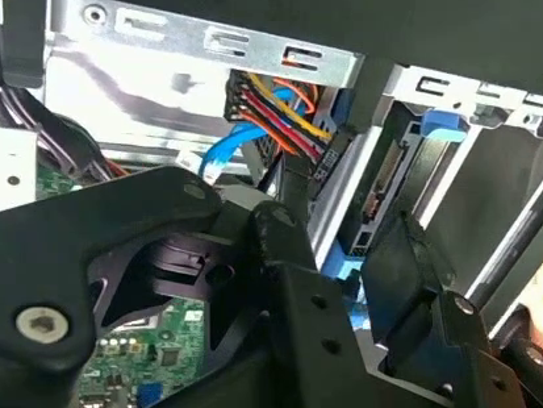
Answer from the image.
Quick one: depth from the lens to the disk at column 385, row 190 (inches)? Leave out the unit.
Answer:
8.5
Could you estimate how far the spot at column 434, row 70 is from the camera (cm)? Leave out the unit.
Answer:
16.2
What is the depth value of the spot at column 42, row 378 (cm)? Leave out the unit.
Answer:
6.5
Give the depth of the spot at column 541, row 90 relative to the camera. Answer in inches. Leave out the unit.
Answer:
6.9
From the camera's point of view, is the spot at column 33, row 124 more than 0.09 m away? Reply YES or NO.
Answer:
YES
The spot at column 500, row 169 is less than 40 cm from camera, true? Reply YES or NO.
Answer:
YES
